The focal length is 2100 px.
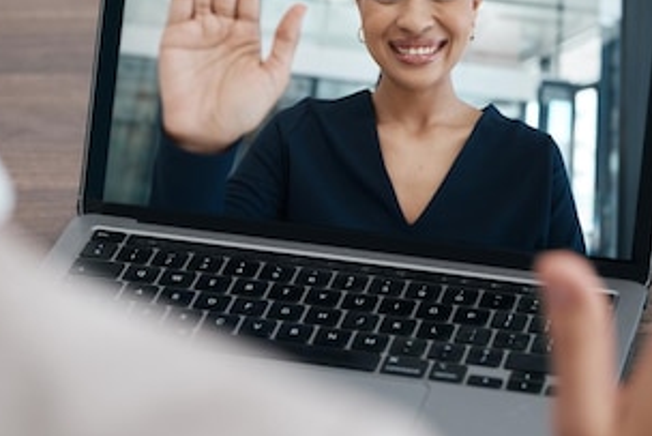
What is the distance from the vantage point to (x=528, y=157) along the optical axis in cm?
116

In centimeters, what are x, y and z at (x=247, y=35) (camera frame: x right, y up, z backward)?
(-4, 10, -120)

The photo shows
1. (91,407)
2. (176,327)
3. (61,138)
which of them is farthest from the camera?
(61,138)

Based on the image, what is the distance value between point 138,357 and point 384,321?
0.68 metres

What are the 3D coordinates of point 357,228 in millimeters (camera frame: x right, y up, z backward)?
(18, -6, -1191)

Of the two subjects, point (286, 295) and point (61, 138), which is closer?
point (286, 295)

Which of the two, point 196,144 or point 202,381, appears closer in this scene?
point 202,381

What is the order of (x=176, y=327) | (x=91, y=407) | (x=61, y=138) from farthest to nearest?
(x=61, y=138)
(x=176, y=327)
(x=91, y=407)

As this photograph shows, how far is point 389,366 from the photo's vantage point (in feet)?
3.52

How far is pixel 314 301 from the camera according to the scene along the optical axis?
1138 millimetres

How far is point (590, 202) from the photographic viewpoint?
1.17 meters

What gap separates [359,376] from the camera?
3.49ft

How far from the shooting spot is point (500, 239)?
1.17 metres

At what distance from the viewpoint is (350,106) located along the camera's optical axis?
1.18 metres

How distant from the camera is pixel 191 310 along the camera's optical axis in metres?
1.13

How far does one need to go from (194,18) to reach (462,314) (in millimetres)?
241

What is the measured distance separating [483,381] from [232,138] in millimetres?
231

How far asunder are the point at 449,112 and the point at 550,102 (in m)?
0.06

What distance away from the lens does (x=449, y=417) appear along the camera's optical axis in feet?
3.36

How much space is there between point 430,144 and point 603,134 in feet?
0.31

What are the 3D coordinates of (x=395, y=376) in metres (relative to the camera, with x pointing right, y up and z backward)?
(0.04, -0.08, -1.06)
